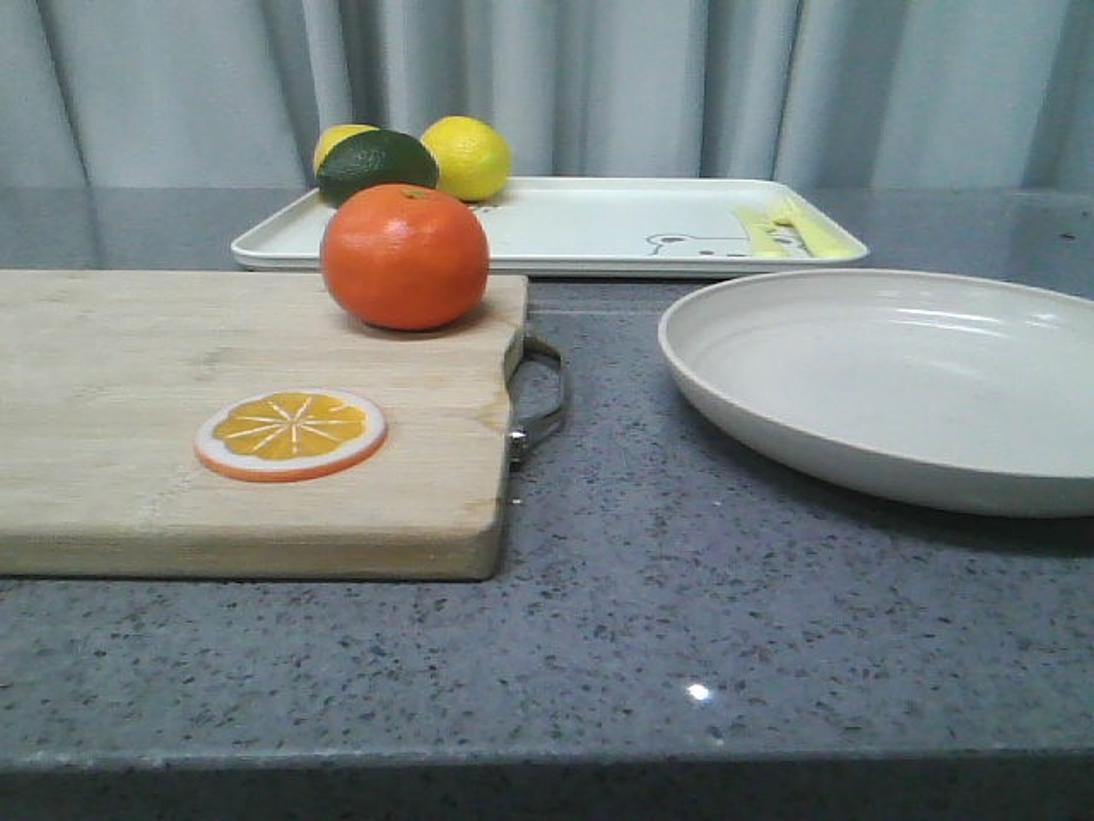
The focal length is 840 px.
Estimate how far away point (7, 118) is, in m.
0.719
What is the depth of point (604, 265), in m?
0.475
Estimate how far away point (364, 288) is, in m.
0.334
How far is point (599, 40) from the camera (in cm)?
75.5
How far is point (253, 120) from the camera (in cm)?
72.9
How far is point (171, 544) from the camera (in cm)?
22.1
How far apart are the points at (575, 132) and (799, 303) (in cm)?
48.4
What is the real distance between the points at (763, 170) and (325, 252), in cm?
52.4
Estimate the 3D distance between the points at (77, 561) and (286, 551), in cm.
5.6
